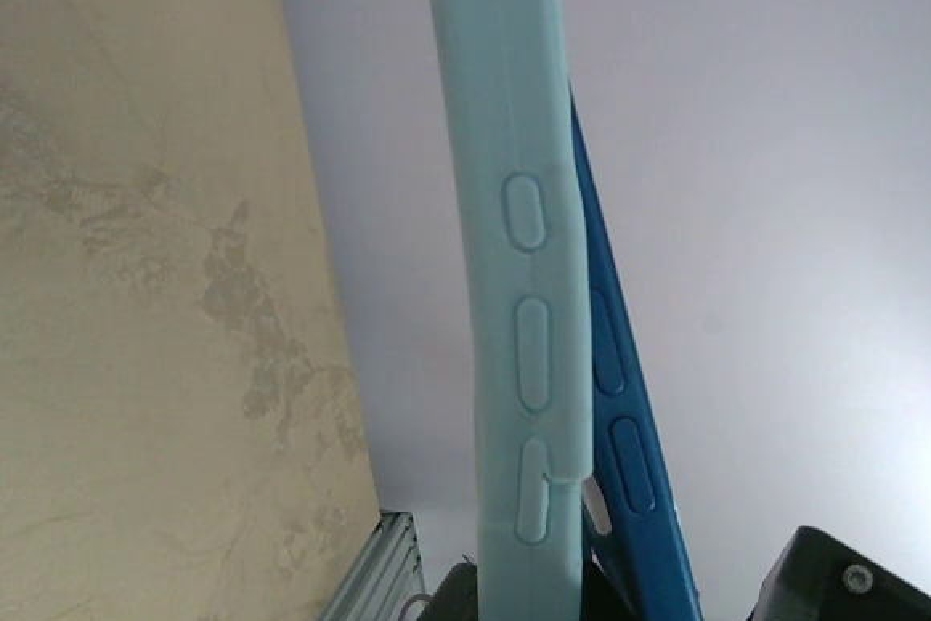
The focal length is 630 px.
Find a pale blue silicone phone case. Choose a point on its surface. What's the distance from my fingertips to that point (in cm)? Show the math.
Where the fingertips would meet: at (524, 594), depth ~ 9.5 cm
Pale blue silicone phone case: at (498, 32), depth ~ 5.9 cm
Forward = object depth - fingertip depth = 5.9 - 9.5 = -3.6 cm
Right of the fingertips ~ -0.3 cm
Down from the fingertips ~ -6.6 cm
Straight-line distance = sqrt(forward**2 + right**2 + down**2) = sqrt((-3.6)**2 + (-0.3)**2 + (-6.6)**2) = 7.5 cm
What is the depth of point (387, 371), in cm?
76.1
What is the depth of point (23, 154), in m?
0.299
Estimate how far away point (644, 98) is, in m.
0.663
